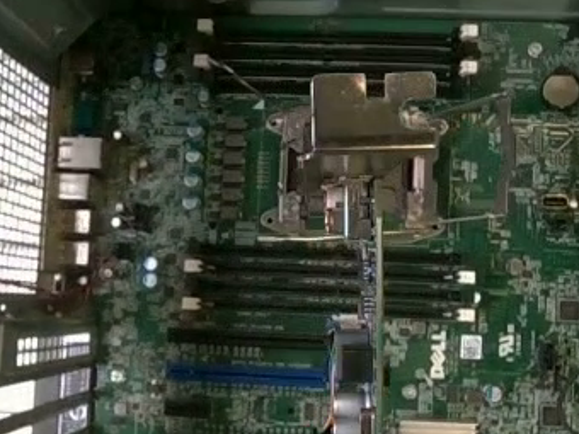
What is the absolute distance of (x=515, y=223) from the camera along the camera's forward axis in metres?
0.374

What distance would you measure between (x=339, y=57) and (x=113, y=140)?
0.460 feet

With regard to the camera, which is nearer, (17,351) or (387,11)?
(17,351)

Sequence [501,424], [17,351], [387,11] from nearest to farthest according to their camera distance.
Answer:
[17,351] → [501,424] → [387,11]

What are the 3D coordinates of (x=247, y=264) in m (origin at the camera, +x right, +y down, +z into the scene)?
(-0.024, 0.027, 0.379)

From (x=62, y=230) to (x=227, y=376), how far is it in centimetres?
12.2

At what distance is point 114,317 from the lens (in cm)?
38.3

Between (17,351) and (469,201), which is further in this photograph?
(469,201)

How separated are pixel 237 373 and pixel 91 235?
11.4cm

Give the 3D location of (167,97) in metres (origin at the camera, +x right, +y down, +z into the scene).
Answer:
(-0.071, -0.069, 0.398)

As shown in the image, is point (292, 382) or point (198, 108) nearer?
point (292, 382)

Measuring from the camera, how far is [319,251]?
14.88 inches

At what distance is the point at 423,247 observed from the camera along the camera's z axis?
1.235ft

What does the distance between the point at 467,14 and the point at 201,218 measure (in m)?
0.190

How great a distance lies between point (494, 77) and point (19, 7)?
0.250 m

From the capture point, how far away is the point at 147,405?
0.375m

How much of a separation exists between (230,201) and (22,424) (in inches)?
6.27

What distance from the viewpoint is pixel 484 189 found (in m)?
0.378

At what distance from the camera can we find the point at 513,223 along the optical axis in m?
0.374

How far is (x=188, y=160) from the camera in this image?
0.383 metres

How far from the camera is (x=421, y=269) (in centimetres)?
37.2

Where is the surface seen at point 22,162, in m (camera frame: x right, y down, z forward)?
(-0.128, -0.026, 0.324)

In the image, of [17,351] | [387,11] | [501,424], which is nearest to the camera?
[17,351]
